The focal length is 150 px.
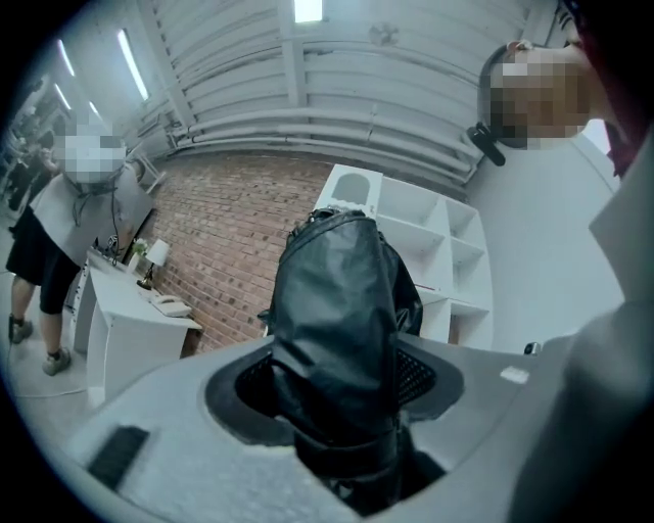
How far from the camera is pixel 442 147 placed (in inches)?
42.46

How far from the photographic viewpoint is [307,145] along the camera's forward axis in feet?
4.750

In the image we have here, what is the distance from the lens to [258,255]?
99.5cm

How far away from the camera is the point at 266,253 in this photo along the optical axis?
100.1 centimetres

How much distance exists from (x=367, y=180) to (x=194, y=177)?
6.669ft

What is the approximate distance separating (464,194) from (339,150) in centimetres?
143.5

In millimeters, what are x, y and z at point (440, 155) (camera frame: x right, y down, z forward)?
(967, -907, 1035)

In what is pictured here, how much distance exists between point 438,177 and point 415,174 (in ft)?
0.833

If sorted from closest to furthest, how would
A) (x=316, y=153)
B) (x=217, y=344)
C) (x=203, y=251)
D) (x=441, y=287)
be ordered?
(x=441, y=287), (x=217, y=344), (x=203, y=251), (x=316, y=153)

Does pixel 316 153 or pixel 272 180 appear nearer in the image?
pixel 272 180

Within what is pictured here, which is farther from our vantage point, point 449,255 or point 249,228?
point 249,228

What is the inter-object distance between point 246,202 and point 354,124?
121.5cm

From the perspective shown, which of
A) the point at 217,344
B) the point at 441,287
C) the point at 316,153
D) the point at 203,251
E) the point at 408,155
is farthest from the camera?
the point at 316,153

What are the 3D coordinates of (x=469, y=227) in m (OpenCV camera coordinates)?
(0.956, -0.219, 0.843)

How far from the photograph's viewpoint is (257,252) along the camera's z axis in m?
1.004

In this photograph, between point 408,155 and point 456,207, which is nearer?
point 456,207

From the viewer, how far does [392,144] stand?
1.118m

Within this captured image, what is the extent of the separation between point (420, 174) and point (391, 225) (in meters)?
1.096

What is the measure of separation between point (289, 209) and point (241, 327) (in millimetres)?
887

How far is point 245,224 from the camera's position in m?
1.096

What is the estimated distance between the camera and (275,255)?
0.994 metres

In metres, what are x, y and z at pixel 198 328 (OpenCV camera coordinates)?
(-0.831, 0.440, 0.755)

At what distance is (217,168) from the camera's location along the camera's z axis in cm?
143.3
